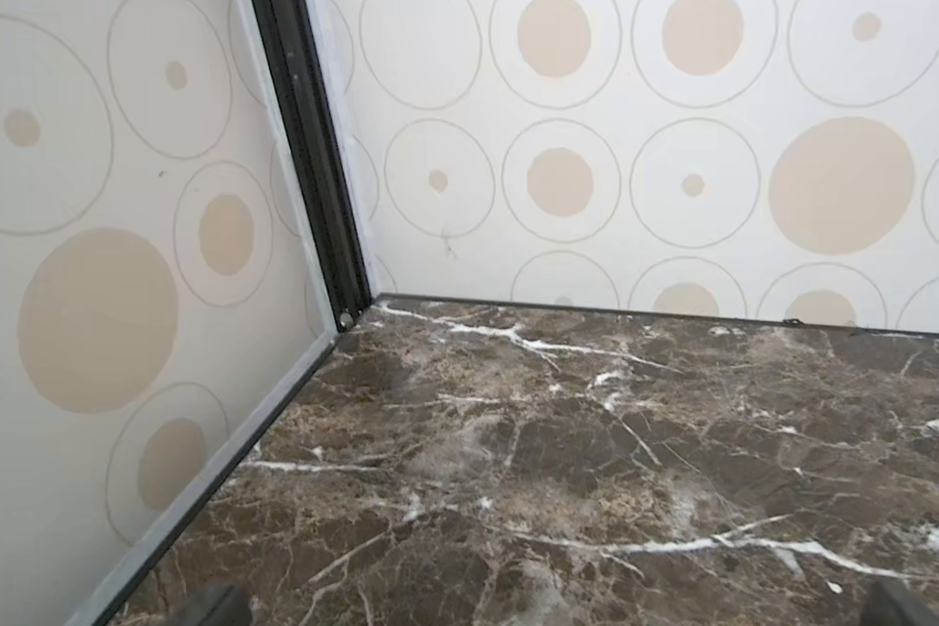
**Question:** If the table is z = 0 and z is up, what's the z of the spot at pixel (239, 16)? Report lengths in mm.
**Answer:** ~235 millimeters

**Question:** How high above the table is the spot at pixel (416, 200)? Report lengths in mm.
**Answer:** ~76 millimeters

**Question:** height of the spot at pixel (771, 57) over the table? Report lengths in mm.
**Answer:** ~188 millimeters

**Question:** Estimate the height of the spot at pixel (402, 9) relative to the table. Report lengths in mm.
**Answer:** ~230 millimeters

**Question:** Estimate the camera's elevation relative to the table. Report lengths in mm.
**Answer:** ~282 millimeters

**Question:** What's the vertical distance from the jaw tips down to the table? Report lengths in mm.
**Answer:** ~193 millimeters

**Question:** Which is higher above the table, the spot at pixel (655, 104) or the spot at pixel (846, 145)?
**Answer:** the spot at pixel (655, 104)

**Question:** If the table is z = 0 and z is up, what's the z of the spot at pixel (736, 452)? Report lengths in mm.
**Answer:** ~0 millimeters

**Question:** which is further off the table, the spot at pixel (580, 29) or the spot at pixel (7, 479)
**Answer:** the spot at pixel (580, 29)

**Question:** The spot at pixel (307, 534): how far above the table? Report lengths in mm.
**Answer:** ~0 millimeters

